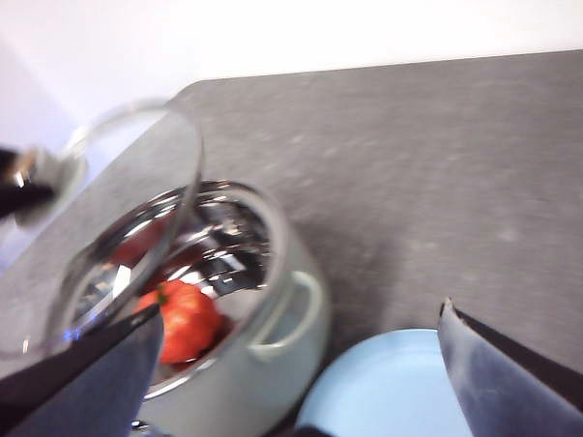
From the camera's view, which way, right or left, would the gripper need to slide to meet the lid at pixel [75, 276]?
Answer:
Left.
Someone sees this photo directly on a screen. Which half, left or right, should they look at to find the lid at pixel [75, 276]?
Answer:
Left.
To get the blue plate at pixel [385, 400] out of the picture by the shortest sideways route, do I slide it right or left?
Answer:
Right.
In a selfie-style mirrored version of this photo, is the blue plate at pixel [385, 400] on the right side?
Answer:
No.
